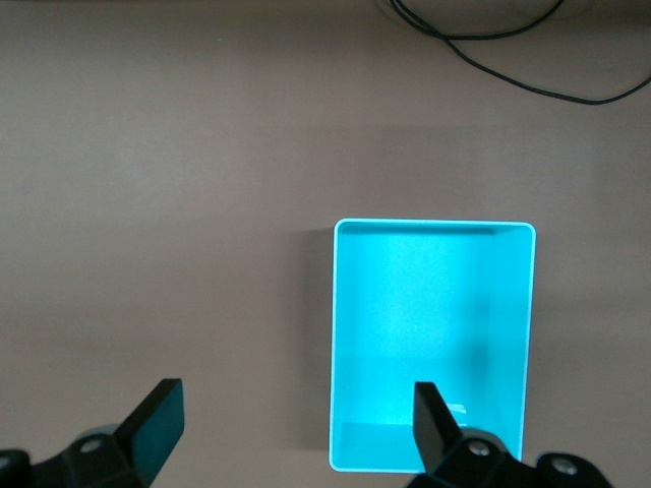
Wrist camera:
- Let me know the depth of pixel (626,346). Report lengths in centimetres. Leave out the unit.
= 57.5
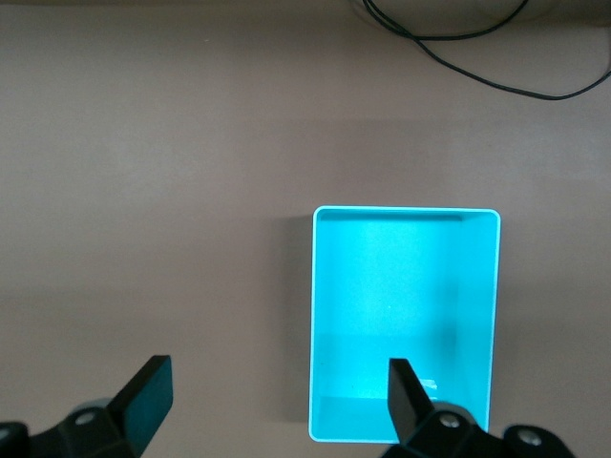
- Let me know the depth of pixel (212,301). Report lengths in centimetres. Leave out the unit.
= 59.1
